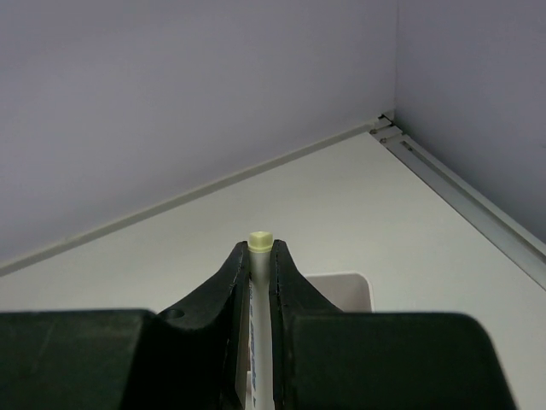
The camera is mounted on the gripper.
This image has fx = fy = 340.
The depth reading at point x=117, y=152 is 45 cm.
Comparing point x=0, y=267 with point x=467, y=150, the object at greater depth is point x=0, y=267.
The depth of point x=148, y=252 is 43 cm.
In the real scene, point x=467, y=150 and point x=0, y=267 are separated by 67 cm, point to point.
